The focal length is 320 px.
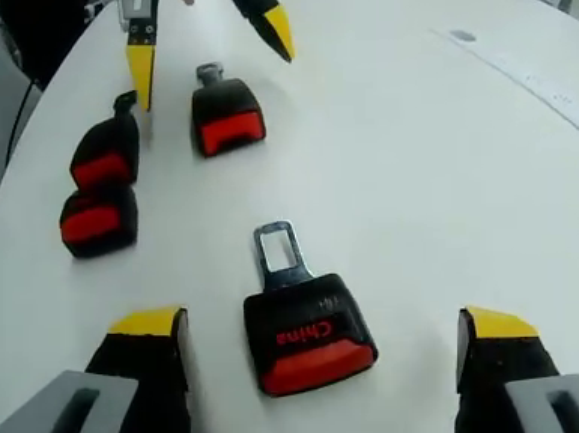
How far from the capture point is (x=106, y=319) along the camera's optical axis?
0.516 ft

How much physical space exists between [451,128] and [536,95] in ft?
0.530

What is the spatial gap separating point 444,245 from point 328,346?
0.094 m

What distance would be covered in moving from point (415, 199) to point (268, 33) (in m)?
0.178

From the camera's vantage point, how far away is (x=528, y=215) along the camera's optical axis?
17.3 cm

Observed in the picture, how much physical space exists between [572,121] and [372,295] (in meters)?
0.304

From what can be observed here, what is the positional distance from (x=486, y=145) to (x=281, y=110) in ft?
0.580

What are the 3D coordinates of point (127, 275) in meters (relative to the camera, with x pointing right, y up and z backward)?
(-0.099, -0.038, -0.175)

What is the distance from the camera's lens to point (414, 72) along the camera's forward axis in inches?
11.59

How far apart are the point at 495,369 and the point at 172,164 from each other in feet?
0.777

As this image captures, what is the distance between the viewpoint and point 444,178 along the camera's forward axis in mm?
201

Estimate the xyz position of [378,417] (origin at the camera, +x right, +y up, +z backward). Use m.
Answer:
(0.037, -0.092, -0.119)

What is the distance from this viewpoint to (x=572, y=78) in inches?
11.37

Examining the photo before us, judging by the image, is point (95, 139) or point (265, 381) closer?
point (265, 381)

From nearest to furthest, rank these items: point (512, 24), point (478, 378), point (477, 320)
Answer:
point (478, 378), point (477, 320), point (512, 24)

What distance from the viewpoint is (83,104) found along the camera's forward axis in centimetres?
32.8

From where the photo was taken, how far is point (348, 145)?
0.230 m

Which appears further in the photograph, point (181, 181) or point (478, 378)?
point (181, 181)

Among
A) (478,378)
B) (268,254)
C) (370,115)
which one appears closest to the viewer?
(478,378)

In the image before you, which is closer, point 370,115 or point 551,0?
point 370,115

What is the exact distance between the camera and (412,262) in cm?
16.6

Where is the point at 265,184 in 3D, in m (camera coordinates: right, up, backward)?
(-0.016, 0.022, -0.212)

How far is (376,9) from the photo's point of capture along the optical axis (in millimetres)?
438
